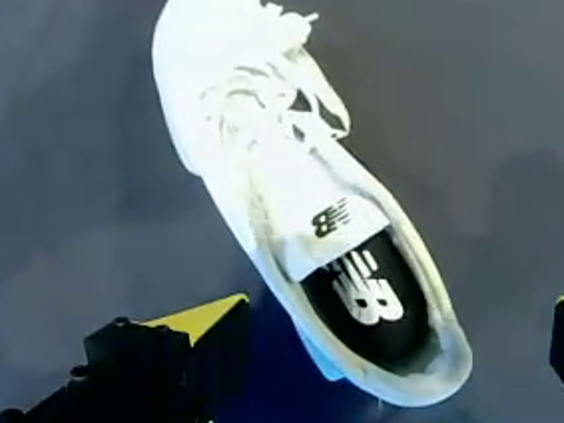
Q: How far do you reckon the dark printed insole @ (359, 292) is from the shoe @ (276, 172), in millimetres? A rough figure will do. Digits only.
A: 92
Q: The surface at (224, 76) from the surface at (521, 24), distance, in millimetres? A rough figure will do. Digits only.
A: 264
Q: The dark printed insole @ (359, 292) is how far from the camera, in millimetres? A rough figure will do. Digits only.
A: 243
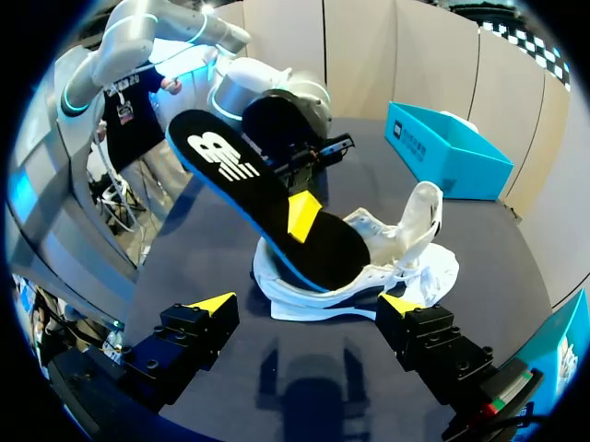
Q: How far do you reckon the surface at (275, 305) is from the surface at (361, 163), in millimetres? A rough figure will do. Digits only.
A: 422
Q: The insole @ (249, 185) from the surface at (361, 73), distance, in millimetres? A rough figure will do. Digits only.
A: 1721
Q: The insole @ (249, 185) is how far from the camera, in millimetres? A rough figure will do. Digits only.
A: 133
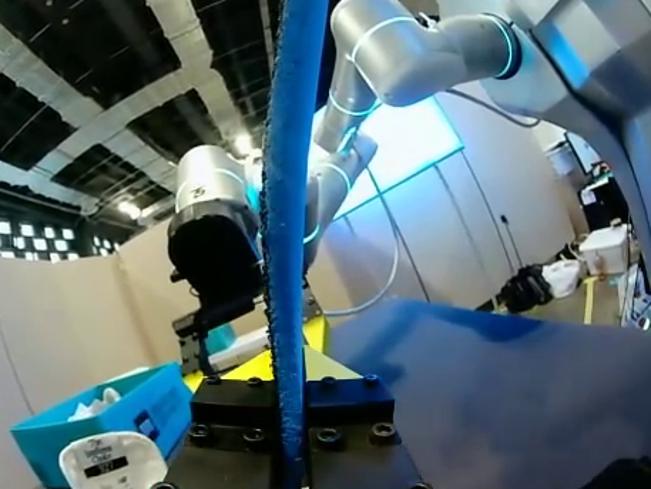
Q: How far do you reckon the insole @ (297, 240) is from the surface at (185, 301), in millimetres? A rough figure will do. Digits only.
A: 2708
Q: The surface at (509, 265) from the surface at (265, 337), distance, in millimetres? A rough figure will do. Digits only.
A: 1947
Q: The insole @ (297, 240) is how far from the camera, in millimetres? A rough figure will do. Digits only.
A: 56
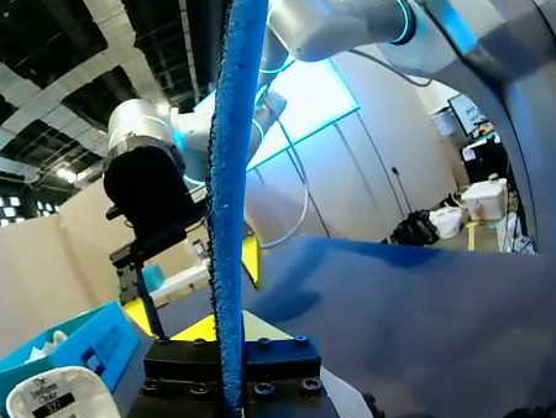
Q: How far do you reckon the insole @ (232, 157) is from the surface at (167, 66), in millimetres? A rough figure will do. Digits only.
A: 5853
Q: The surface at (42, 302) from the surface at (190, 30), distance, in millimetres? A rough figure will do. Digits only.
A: 4845
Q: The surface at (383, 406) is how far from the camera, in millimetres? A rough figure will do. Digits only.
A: 171
